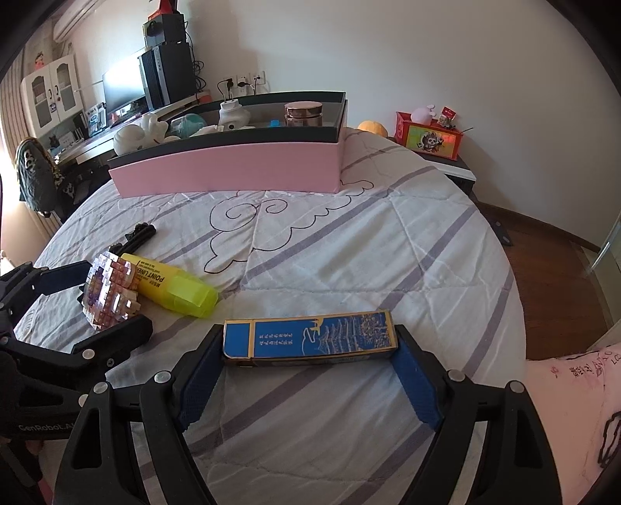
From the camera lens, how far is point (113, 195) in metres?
0.250

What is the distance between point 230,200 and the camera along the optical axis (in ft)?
0.670

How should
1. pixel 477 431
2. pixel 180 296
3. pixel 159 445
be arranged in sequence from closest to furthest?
pixel 159 445 < pixel 477 431 < pixel 180 296

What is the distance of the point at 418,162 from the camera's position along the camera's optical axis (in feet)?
0.797

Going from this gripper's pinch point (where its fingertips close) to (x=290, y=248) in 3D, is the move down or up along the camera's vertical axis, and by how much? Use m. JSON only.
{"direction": "up", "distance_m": 0.048}

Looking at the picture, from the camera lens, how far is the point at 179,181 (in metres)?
0.216

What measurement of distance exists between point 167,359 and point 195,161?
178 millimetres

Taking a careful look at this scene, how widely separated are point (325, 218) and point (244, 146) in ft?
0.310

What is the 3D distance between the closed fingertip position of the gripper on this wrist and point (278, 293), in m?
0.027

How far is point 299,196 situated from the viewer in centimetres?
20.0

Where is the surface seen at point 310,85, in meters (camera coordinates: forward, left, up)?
(1.038, -0.023, 0.986)

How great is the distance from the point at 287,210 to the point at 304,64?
1286 millimetres

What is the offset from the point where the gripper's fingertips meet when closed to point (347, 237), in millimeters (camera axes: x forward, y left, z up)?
(32, -27, 56)

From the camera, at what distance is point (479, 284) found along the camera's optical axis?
127 mm

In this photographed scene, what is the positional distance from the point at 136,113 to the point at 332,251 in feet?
5.520

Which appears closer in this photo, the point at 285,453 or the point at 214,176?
the point at 285,453

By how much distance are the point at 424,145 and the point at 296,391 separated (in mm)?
1259

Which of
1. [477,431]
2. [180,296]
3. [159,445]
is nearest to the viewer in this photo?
[159,445]

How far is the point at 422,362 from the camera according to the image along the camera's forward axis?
7.8 centimetres

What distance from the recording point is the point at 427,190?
200 millimetres

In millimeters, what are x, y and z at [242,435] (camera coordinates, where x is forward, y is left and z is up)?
(84, 28, -75)

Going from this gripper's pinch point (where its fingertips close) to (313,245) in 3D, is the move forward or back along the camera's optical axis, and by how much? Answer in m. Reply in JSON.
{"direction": "forward", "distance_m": 0.029}

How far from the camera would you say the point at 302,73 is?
98.7 centimetres

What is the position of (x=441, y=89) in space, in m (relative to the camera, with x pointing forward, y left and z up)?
(0.879, -0.741, 0.960)

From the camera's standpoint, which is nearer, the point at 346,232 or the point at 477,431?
the point at 477,431

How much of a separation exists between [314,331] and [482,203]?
5.885 ft

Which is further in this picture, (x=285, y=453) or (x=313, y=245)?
(x=313, y=245)
